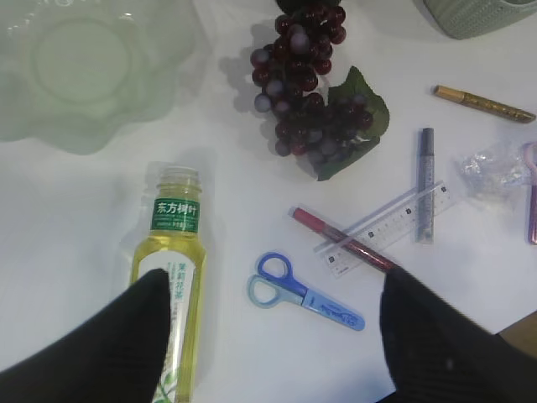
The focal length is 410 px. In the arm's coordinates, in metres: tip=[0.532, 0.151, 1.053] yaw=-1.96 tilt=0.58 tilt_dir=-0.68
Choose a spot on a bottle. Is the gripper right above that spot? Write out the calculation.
Bottle: at (172, 248)
Going straight down, the gripper lands at: (216, 274)
Error right in the picture ≈ -0.040 m
Error up in the picture ≈ 0.022 m
Picture right, in the arm's axes = (cos(yaw), sin(yaw)) = (cos(-1.96), sin(-1.96)) = (-0.379, -0.925)
Picture up, in the arm's axes = (-sin(yaw), cos(yaw)) = (0.925, -0.379)
Move = error right · picture right + error up · picture up = -0.040 · (-0.379, -0.925) + 0.022 · (0.925, -0.379) = (0.036, 0.029) m
Goal = tip + move = (0.532, 0.151) + (0.036, 0.029) = (0.568, 0.180) m
Distance to move = √(0.036² + 0.029²) = 0.046 m
Lined up (within 0.02 m)? 0.046 ≥ 0.02, so no
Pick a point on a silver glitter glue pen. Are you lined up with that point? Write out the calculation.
Silver glitter glue pen: at (425, 168)
Going straight down, the gripper lands at: (216, 274)
Error right in the picture ≈ 0.224 m
Error up in the picture ≈ 0.117 m
Picture right, in the arm's axes = (cos(yaw), sin(yaw)) = (cos(-1.96), sin(-1.96)) = (-0.379, -0.925)
Picture up, in the arm's axes = (-sin(yaw), cos(yaw)) = (0.925, -0.379)
Move = error right · picture right + error up · picture up = 0.224 · (-0.379, -0.925) + 0.117 · (0.925, -0.379) = (0.023, -0.252) m
Goal = tip + move = (0.532, 0.151) + (0.023, -0.252) = (0.555, -0.101) m
Distance to move = √(0.023² + (-0.252)²) = 0.253 m
Lined up (within 0.02 m)? 0.253 ≥ 0.02, so no
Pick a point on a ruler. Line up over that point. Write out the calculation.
Ruler: at (394, 220)
Going straight down, the gripper lands at: (216, 274)
Error right in the picture ≈ 0.184 m
Error up in the picture ≈ 0.058 m
Picture right, in the arm's axes = (cos(yaw), sin(yaw)) = (cos(-1.96), sin(-1.96)) = (-0.379, -0.925)
Picture up, in the arm's axes = (-sin(yaw), cos(yaw)) = (0.925, -0.379)
Move = error right · picture right + error up · picture up = 0.184 · (-0.379, -0.925) + 0.058 · (0.925, -0.379) = (-0.016, -0.192) m
Goal = tip + move = (0.532, 0.151) + (-0.016, -0.192) = (0.516, -0.041) m
Distance to move = √((-0.016)² + (-0.192)²) = 0.193 m
Already lined up (within 0.02 m)? 0.193 ≥ 0.02, so no
